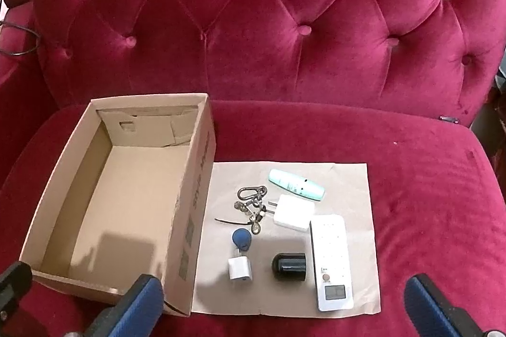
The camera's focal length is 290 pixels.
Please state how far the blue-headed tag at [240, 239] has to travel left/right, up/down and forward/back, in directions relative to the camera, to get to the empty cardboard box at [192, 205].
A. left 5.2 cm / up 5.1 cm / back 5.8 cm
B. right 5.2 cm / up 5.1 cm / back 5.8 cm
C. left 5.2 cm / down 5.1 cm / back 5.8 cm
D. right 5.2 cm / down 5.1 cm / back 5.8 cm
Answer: A
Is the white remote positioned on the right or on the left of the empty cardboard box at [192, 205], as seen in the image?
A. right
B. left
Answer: A
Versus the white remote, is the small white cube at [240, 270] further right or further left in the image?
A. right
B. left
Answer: B
